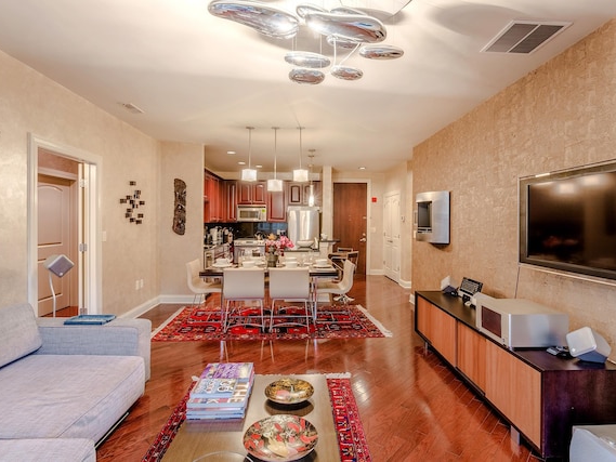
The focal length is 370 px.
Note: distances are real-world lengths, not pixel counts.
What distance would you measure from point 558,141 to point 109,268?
4.76 meters

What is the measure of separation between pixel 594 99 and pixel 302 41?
199 centimetres

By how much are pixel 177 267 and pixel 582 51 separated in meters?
5.58

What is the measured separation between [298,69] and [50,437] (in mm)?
2442

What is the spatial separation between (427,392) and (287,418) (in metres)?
1.62

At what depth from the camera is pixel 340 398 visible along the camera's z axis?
109 inches

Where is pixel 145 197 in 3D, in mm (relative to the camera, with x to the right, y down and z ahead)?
(-2383, -493, 5416)

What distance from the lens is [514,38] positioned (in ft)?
8.04

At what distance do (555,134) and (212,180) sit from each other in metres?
6.06

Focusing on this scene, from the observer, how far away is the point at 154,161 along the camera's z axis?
568 centimetres

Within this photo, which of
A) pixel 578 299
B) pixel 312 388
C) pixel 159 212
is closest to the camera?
pixel 312 388

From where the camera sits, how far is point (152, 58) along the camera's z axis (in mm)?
2892

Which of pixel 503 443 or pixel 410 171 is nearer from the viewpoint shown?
pixel 503 443

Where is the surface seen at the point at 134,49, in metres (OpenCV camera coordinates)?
(-1.28, -1.35, 2.73)

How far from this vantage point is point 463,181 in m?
4.20

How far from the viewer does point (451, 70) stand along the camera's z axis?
3004 millimetres

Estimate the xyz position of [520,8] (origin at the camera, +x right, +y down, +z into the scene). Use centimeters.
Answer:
(127, -133, 216)

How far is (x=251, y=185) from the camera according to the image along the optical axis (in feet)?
28.8

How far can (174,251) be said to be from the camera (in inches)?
233

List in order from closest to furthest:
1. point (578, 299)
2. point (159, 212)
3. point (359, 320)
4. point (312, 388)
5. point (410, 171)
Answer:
point (312, 388), point (578, 299), point (359, 320), point (159, 212), point (410, 171)

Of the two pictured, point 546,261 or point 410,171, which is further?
point 410,171

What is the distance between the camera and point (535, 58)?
2766 millimetres

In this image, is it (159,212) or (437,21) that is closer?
(437,21)
